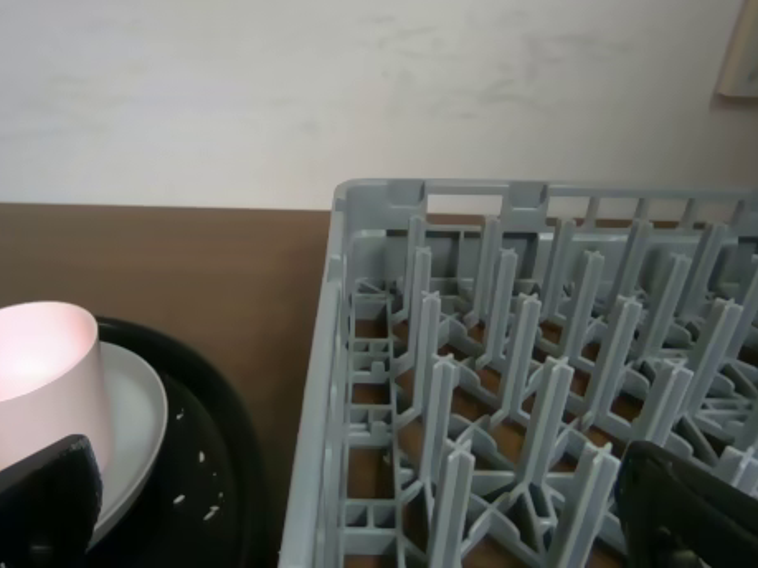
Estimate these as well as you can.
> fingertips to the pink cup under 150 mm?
no
